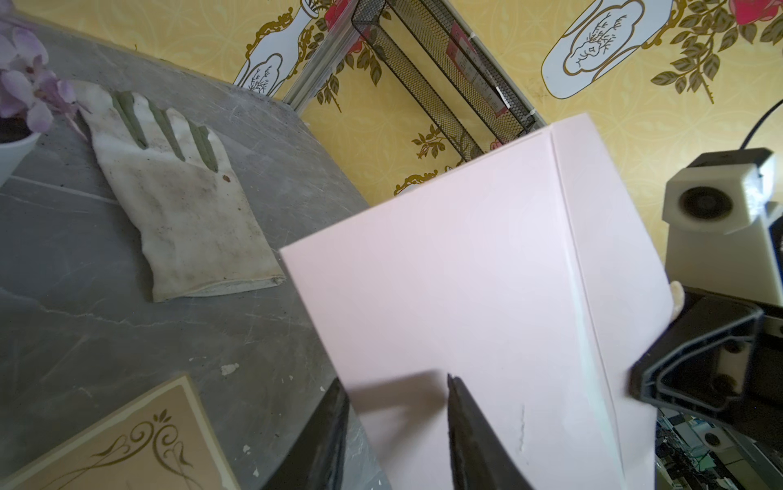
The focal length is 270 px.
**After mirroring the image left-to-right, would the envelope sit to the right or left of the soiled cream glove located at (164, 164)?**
left

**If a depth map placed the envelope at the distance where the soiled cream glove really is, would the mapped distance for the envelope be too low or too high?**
too high

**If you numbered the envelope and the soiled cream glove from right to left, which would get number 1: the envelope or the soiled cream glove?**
the envelope

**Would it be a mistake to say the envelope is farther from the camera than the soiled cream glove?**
yes

